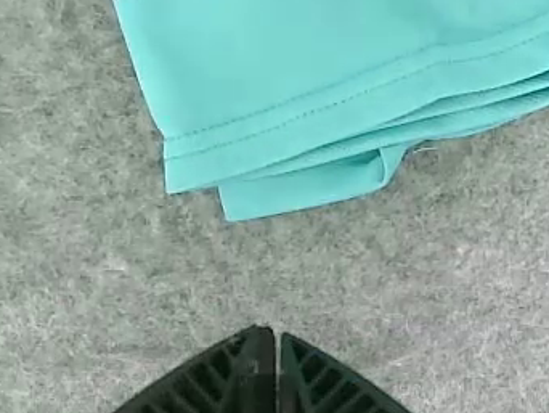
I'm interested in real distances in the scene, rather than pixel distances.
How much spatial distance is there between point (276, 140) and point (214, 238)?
0.050m

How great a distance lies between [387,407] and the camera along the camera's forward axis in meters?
0.109

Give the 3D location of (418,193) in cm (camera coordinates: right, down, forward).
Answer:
(5.1, -0.5, 25.3)

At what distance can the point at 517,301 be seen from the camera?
25.9 cm

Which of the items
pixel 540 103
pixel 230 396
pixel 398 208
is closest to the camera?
pixel 230 396

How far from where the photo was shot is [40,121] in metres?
0.253

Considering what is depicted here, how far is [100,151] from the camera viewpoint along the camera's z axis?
25.4 cm

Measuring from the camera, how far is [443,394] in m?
0.266

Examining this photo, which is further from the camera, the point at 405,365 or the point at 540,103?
the point at 405,365

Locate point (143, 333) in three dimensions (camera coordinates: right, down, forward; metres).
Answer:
(-0.047, 0.046, 0.264)

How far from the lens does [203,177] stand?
22.9 cm

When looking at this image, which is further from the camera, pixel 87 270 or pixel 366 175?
pixel 87 270

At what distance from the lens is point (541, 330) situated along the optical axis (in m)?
0.261

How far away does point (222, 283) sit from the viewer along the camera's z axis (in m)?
0.261

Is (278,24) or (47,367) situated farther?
(47,367)

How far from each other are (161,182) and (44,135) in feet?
0.137

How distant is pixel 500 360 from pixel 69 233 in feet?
0.533

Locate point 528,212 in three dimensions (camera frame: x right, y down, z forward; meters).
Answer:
(0.091, 0.002, 0.253)

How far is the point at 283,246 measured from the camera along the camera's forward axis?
0.258 m

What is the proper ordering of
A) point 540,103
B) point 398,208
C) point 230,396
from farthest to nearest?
1. point 398,208
2. point 540,103
3. point 230,396

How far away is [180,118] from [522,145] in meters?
0.118

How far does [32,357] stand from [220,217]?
0.085m

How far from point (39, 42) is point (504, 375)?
202 millimetres
